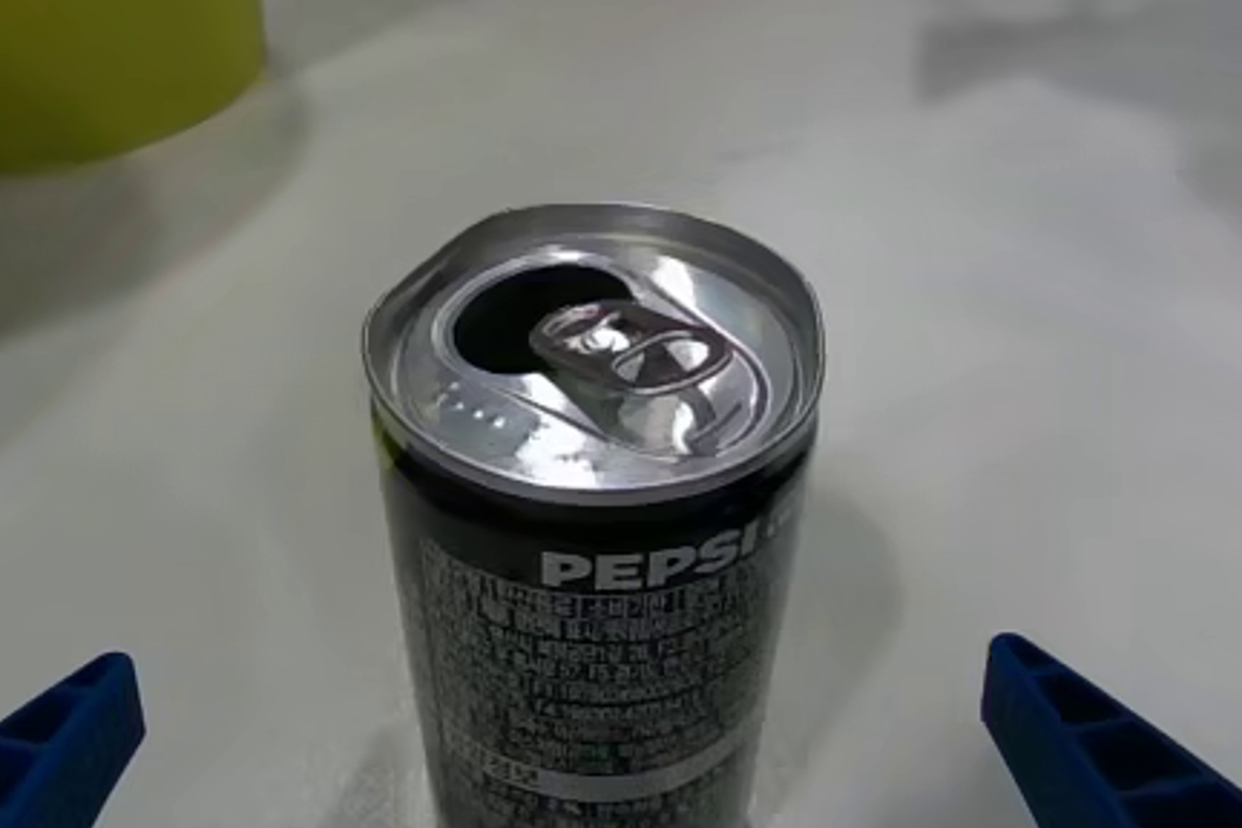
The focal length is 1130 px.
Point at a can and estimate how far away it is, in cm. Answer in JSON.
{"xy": [593, 484], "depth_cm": 11.2}
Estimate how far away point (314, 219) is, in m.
0.338
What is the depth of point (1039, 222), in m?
0.338
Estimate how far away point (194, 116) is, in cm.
38.2
